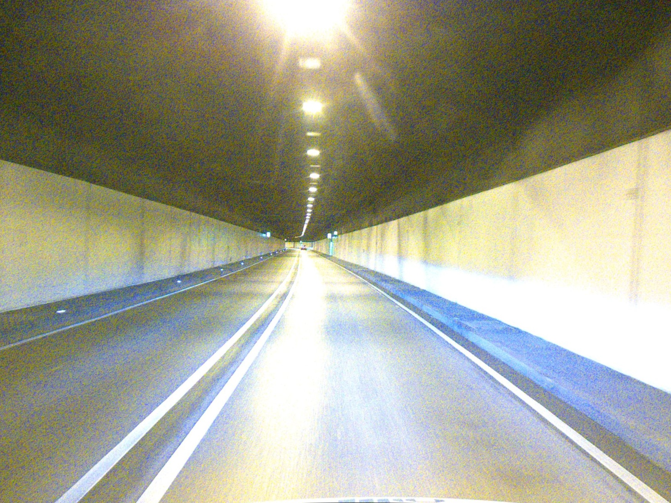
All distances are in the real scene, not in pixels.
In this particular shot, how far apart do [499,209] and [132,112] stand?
10.5 m

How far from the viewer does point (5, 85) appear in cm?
1256

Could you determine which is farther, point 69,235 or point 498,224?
point 69,235

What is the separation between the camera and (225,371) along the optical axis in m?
8.36

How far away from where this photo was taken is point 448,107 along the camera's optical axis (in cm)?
1714

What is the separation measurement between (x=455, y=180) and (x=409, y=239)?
9.06 m

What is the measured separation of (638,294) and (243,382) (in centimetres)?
461

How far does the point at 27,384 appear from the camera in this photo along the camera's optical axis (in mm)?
7443

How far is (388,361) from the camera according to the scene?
911 centimetres

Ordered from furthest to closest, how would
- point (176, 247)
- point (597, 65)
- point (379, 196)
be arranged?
point (379, 196), point (176, 247), point (597, 65)

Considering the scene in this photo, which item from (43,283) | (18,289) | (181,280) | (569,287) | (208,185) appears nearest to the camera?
(569,287)

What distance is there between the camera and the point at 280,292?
72.6ft

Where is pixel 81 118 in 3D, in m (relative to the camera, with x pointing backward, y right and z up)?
(-16.47, -6.11, 3.05)

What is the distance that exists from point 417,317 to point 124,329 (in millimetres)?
6179

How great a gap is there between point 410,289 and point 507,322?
9.30m

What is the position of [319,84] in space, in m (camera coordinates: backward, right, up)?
(-14.96, -0.35, 3.51)

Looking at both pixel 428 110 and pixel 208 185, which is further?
pixel 208 185

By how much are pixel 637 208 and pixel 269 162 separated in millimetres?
22545

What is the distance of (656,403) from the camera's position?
620 centimetres

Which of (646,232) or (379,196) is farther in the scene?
(379,196)

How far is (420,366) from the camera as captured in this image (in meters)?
8.78

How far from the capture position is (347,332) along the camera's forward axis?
1234 centimetres

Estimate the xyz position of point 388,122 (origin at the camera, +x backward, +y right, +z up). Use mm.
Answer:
(-19329, 1509, 3533)
